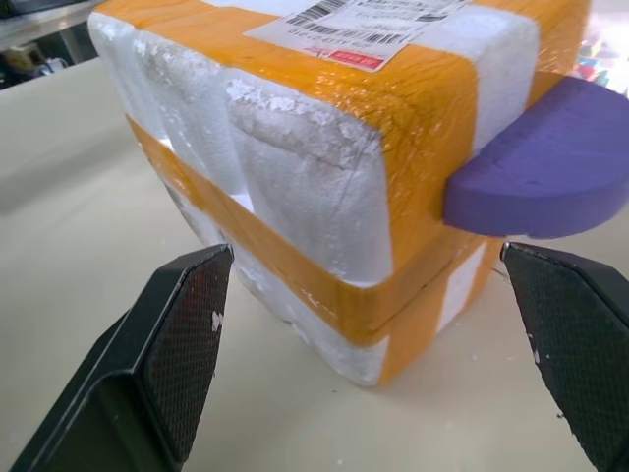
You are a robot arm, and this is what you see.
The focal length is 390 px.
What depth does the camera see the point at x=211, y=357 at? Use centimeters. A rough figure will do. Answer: 8 centimetres.
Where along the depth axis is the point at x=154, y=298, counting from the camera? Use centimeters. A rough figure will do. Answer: 7 centimetres.
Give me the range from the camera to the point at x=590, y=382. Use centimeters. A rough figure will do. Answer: 7 centimetres.
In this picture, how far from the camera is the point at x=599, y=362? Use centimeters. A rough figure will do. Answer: 7 centimetres.
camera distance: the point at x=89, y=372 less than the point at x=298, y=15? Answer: Yes.
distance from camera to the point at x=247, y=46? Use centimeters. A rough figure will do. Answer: 13 centimetres.
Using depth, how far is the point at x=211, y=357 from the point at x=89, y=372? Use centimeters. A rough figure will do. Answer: 3 centimetres.
